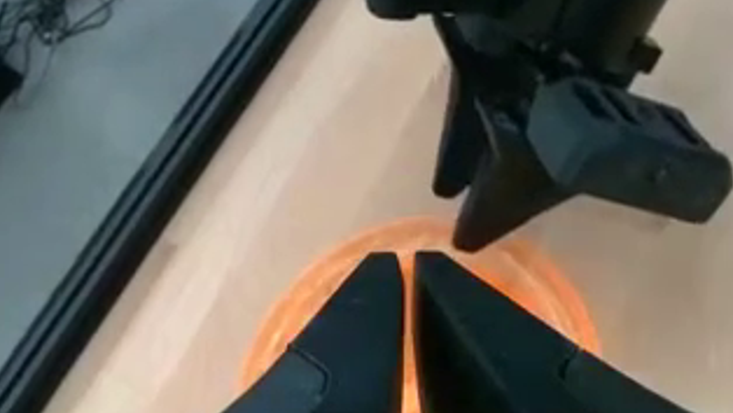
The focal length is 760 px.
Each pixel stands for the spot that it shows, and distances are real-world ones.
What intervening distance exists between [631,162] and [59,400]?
1.067ft

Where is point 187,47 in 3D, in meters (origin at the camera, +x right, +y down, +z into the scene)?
(-0.521, -0.462, 2.156)

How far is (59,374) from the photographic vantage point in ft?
1.336

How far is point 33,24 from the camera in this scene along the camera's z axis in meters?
2.575

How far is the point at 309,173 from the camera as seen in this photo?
0.410m

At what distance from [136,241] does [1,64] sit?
2.272m

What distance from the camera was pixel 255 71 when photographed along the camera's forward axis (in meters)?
0.467

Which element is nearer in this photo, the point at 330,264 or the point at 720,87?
the point at 720,87

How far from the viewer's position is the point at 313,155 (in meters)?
0.416

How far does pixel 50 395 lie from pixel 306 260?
0.530 feet

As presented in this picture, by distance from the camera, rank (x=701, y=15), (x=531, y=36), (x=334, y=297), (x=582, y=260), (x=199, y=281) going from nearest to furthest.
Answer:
(x=334, y=297), (x=531, y=36), (x=582, y=260), (x=701, y=15), (x=199, y=281)

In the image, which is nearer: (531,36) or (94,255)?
(531,36)

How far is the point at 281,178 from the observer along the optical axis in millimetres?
417

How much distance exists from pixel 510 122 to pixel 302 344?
20.5cm

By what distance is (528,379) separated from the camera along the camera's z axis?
70 millimetres

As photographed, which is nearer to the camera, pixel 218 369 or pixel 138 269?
pixel 218 369

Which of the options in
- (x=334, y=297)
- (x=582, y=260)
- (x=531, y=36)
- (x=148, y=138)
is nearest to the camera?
(x=334, y=297)

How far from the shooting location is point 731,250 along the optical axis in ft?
0.964

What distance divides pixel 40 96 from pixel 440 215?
7.594 ft

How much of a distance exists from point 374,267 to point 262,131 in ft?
1.154

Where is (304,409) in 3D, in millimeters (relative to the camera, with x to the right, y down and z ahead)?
(-5, 17, 63)

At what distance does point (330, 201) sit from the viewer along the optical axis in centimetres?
39.4

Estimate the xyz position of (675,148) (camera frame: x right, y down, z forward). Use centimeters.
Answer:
(8.8, -1.7, 22.0)
